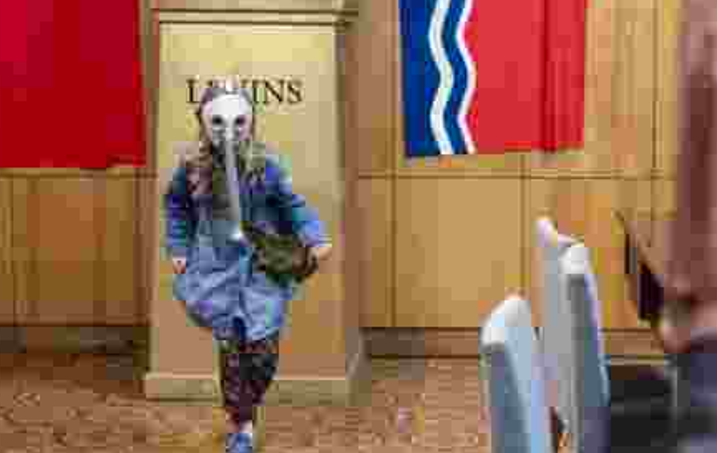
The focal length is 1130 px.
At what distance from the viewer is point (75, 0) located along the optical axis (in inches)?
204

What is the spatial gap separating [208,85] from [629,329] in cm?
234

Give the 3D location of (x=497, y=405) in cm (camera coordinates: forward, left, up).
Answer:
(200, -24, -31)

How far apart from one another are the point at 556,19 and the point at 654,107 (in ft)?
2.03

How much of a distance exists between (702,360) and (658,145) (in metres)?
4.70

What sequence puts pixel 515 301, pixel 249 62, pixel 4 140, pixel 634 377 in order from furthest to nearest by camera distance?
1. pixel 4 140
2. pixel 249 62
3. pixel 634 377
4. pixel 515 301

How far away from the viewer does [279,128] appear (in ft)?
14.8

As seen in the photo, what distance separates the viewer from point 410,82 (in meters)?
5.12

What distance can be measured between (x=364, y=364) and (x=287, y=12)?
161 centimetres

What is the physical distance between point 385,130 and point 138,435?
5.88 ft

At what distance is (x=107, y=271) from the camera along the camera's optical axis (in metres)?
5.46

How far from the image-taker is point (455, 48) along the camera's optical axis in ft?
16.6

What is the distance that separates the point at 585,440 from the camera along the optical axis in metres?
2.54

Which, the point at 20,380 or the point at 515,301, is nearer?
the point at 515,301

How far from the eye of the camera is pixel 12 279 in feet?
18.1

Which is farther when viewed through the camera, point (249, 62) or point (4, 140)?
point (4, 140)

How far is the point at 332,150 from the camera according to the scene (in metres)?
4.52

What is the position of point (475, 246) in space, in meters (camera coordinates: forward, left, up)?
(5.27, -0.55, -0.09)

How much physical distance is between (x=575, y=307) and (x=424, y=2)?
109 inches

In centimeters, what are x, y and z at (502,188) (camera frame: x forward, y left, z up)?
(521, -67, 18)

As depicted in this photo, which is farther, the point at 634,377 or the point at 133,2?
the point at 133,2

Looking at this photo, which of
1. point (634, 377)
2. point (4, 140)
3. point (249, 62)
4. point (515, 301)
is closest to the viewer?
point (515, 301)

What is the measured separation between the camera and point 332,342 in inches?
181
